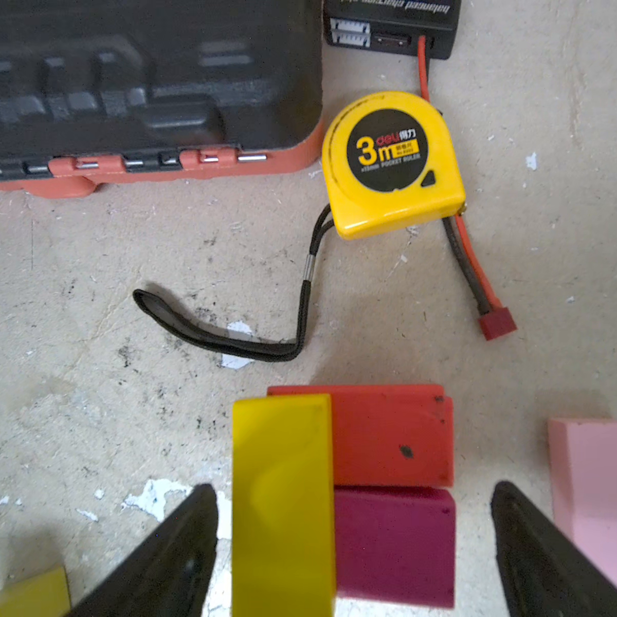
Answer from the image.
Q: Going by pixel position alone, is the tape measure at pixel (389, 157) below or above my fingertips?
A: above
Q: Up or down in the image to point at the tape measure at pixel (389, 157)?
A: up
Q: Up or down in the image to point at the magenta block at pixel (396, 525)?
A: down
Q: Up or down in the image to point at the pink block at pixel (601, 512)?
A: down
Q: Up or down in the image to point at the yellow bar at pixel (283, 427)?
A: up
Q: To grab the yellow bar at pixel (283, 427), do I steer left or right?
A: left
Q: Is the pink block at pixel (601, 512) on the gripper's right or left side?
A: right
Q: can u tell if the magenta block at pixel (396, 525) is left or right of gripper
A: right
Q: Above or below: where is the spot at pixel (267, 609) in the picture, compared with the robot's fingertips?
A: below
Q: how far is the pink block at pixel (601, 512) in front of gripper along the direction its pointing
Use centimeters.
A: 2.3 cm
